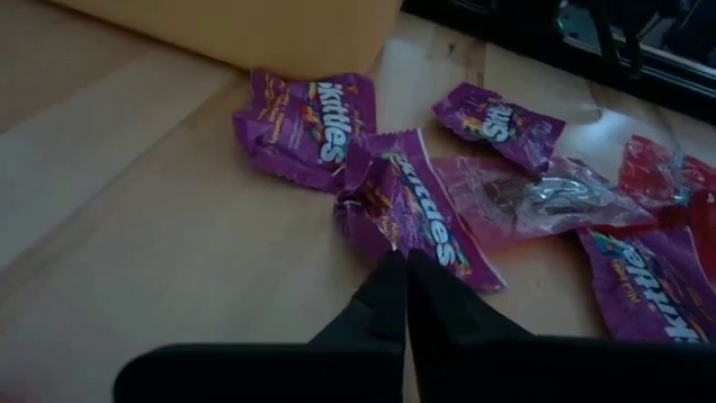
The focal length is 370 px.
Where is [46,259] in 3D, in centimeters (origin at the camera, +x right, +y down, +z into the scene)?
(-9.3, 1.7, 10.8)

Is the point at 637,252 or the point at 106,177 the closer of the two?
the point at 106,177

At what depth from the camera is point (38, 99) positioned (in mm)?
151

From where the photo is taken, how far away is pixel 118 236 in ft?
0.388

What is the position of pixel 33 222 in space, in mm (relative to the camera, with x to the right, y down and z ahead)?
(-103, 7, 115)

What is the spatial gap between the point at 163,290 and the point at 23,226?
5.0 cm

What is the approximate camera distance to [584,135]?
0.242 metres

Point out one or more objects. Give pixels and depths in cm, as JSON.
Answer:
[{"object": "purple packet", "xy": [394, 207], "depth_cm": 13.2}, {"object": "yellow bin", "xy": [257, 27], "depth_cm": 17.0}]

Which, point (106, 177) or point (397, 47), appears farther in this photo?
point (397, 47)

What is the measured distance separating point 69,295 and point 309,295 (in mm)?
68

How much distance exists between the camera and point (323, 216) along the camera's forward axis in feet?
0.471

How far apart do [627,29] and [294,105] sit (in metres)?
0.293

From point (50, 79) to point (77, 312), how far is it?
119 mm

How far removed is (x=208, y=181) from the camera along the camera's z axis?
14.2 cm

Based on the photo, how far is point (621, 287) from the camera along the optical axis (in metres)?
0.140

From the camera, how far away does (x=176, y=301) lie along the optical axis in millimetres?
109

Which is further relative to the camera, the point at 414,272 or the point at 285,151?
the point at 285,151

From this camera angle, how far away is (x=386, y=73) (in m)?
0.235
